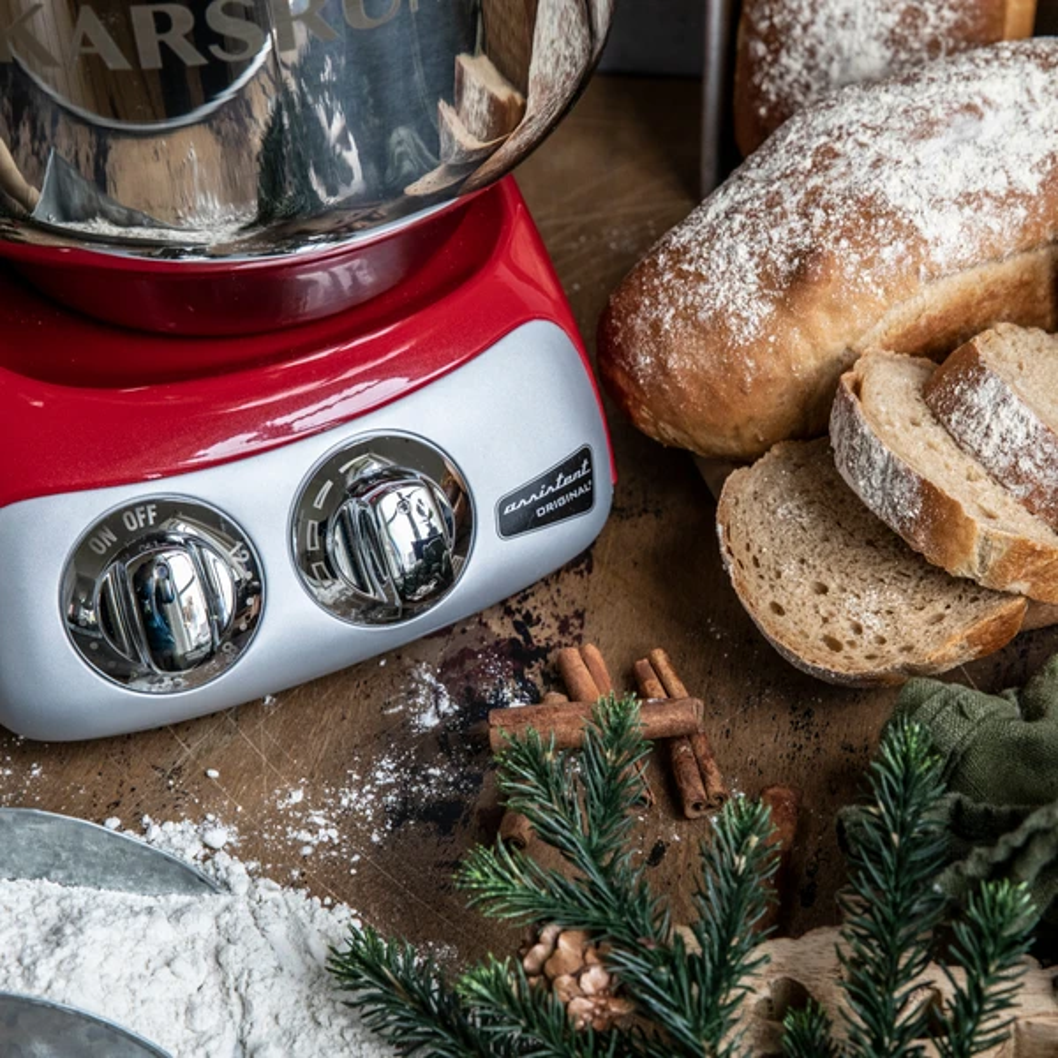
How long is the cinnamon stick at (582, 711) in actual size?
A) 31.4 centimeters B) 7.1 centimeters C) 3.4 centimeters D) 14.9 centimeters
B) 7.1 centimeters

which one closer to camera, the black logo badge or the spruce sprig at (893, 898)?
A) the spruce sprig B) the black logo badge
A) the spruce sprig

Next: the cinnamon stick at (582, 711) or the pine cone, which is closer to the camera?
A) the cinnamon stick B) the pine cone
B) the pine cone

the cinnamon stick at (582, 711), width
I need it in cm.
1.4 centimeters

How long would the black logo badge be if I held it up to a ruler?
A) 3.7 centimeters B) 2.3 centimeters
A) 3.7 centimeters

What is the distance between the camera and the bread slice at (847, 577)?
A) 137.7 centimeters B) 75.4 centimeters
B) 75.4 centimeters

